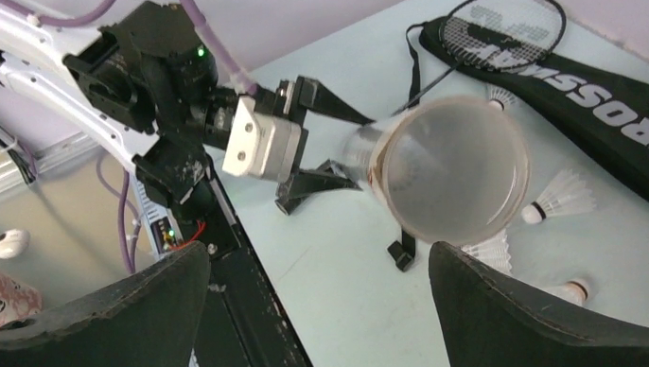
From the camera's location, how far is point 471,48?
0.740 metres

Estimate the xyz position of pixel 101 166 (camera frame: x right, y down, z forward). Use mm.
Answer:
(-400, -31, 724)

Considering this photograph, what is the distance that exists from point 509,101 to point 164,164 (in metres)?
0.520

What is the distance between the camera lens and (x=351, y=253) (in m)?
0.551

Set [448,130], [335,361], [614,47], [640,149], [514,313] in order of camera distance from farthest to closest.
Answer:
[614,47]
[640,149]
[335,361]
[448,130]
[514,313]

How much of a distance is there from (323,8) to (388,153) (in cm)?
75.6

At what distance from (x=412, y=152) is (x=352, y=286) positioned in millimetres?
368

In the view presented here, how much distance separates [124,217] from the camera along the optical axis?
649 mm

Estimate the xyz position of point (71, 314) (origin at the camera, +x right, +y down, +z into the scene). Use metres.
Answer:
(-0.052, 0.027, 0.080)

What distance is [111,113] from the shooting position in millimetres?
372

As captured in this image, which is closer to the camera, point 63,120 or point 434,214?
point 434,214

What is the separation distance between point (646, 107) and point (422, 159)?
2.031ft

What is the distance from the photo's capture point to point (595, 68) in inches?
26.58

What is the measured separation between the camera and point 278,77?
31.14 inches

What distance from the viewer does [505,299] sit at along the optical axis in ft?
0.291

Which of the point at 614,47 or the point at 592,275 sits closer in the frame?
the point at 592,275

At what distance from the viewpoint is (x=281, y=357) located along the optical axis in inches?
18.94

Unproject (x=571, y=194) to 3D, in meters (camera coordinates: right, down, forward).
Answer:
(0.308, 0.014, 0.507)

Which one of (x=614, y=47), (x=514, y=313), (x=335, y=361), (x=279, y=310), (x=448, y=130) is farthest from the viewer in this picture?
(x=614, y=47)

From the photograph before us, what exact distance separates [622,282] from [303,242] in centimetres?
39.4

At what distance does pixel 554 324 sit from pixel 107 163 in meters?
0.787

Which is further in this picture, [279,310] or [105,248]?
[105,248]

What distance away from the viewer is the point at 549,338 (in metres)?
0.069
